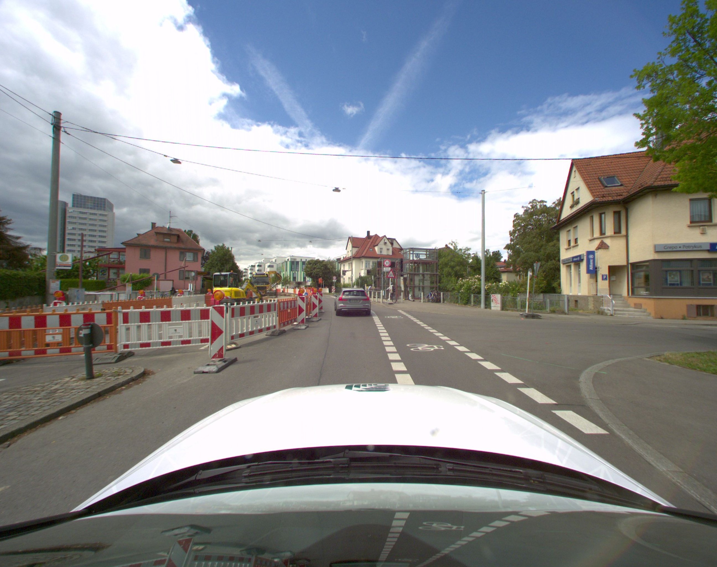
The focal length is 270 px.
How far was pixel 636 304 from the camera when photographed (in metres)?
17.0

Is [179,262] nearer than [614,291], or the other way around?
[614,291]

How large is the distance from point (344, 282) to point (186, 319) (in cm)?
5670

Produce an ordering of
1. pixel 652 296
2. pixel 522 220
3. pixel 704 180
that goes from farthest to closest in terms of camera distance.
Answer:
pixel 522 220, pixel 652 296, pixel 704 180

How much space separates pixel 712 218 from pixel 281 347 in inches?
928

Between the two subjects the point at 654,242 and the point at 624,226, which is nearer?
the point at 654,242

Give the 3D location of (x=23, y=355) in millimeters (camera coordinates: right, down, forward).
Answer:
(-6994, 1480, 5512)

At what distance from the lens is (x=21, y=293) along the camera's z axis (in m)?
14.6

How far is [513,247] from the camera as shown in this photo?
45.5 m

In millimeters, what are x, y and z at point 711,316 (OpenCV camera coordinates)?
(19173, 1896, 14761)

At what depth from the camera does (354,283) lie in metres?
55.1

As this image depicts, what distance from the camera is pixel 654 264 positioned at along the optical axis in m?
15.6

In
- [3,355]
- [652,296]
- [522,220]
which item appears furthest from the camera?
[522,220]

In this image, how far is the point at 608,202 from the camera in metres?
17.7

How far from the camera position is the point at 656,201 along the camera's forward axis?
15624 millimetres

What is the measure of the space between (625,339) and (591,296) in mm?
14046

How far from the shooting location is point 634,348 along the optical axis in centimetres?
682

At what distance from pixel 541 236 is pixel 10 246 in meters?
55.0

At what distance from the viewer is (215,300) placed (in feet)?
52.5

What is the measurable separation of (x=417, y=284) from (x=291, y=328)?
18.0 meters

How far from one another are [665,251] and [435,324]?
51.0 ft

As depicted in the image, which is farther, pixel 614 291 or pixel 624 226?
pixel 614 291

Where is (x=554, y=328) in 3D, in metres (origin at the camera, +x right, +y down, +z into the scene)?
(7.44, 1.79, 10.45)
